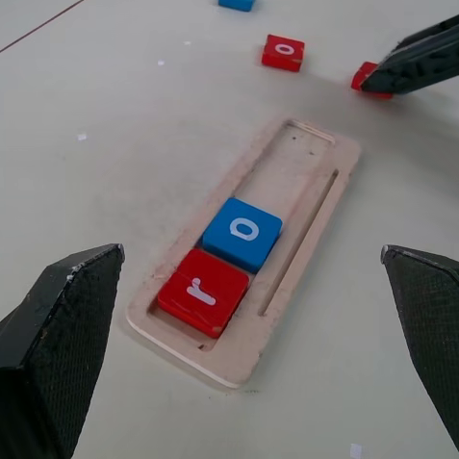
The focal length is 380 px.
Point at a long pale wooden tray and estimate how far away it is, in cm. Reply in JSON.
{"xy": [294, 170], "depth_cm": 22.1}
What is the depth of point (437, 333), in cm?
7.8
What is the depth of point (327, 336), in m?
0.166
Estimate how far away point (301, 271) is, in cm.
17.9
